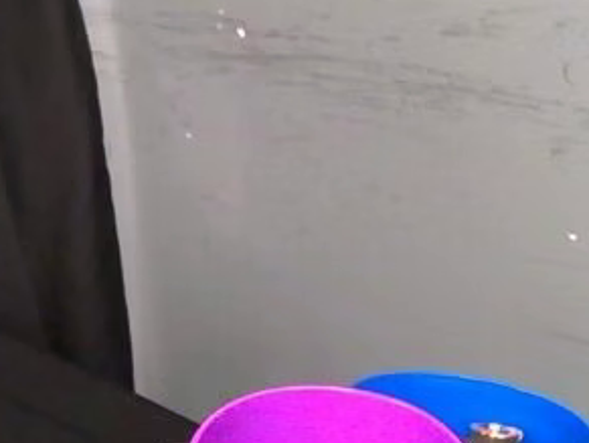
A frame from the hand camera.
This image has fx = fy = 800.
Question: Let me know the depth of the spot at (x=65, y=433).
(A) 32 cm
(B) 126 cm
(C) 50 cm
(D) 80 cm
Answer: (C) 50 cm

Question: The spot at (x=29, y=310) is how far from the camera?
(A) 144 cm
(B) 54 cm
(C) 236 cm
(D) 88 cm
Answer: (D) 88 cm

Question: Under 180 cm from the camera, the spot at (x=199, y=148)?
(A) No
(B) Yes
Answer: (B) Yes

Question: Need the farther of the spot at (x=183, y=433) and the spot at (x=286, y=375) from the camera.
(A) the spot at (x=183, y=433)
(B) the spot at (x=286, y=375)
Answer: (B) the spot at (x=286, y=375)

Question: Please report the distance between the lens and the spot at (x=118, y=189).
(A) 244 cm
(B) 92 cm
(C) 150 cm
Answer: (B) 92 cm

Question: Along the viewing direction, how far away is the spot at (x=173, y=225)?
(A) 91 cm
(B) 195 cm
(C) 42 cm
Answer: (A) 91 cm

